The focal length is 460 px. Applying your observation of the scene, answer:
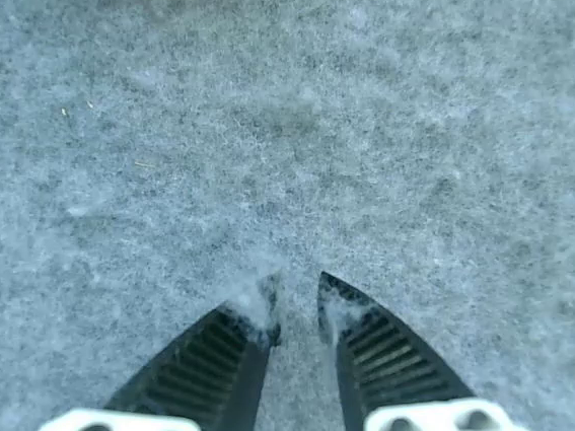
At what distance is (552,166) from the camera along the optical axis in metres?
0.131

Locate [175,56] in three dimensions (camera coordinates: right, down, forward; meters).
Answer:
(-0.034, -0.049, 0.142)

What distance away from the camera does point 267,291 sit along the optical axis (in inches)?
4.93

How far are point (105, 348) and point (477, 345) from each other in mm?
107

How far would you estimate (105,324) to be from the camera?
0.137m

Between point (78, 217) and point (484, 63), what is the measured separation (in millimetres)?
130

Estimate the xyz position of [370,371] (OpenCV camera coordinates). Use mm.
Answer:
(17, 33, 96)

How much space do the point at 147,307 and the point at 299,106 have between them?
0.247ft

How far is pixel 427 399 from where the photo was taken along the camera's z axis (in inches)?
3.36

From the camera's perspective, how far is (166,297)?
13.7 cm

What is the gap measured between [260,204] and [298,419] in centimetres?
6.3

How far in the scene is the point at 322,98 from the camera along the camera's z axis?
138 millimetres

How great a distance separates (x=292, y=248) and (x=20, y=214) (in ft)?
0.275

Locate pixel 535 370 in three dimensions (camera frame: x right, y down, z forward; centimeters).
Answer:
(6.9, 4.3, 12.6)

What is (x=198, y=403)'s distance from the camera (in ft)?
0.287

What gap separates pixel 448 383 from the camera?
0.290ft

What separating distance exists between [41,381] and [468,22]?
0.166 m

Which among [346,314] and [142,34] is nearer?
[346,314]

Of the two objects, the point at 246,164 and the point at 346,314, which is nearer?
the point at 346,314

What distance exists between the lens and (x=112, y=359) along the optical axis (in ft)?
0.447
